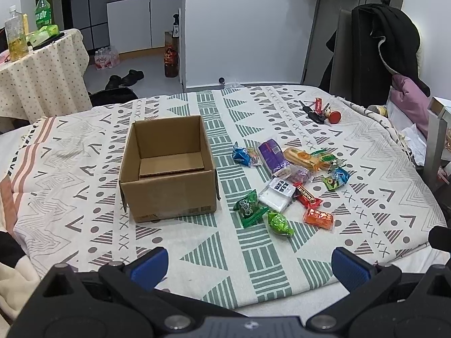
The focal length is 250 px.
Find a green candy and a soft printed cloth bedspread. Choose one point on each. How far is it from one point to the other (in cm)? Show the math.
Green candy: at (279, 224), depth ~ 42.2 cm
Soft printed cloth bedspread: at (72, 220), depth ~ 41.0 cm
Gap in the image plane ~ 41.1 cm
Depth gap = 42.2 - 41.0 = 1.2 cm
Straight-line distance = sqrt(gap in the image plane**2 + depth gap**2) = sqrt(41.1**2 + 1.2**2) = 41.1 cm
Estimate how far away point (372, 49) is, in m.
0.809
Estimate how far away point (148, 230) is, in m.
0.416
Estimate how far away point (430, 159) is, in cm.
62.0
